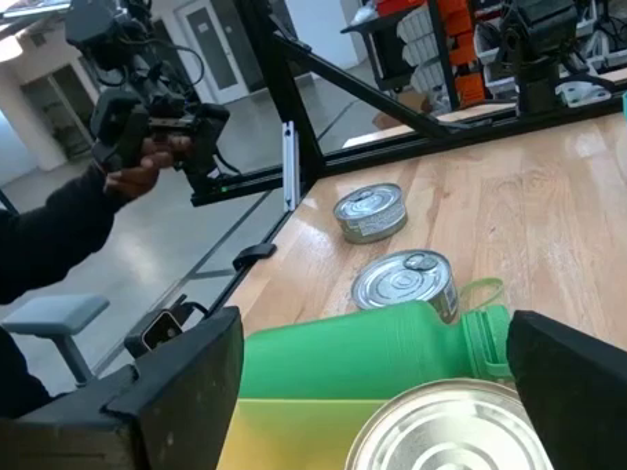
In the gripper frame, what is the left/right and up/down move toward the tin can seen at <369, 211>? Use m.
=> right: 0.034, down: 0.081
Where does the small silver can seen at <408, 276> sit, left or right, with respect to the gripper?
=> right
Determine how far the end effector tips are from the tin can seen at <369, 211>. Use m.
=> 0.398
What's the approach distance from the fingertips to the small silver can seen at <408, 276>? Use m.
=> 0.246
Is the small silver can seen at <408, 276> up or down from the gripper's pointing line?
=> down
